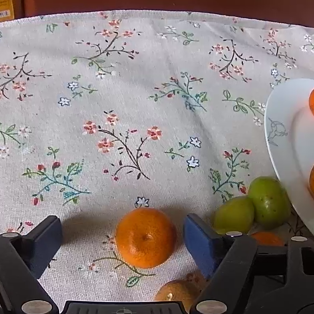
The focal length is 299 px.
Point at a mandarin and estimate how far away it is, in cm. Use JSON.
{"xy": [145, 243], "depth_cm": 14.6}
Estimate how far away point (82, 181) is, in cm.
18.6
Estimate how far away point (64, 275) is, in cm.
15.1
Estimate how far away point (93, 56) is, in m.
0.253
